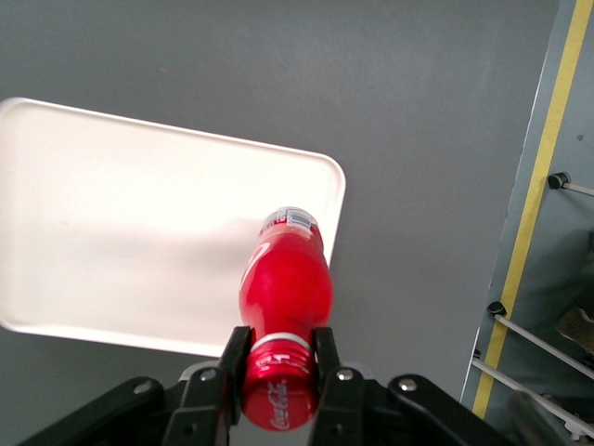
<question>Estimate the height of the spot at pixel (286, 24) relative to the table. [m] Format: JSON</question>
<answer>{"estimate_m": 0.000}</answer>
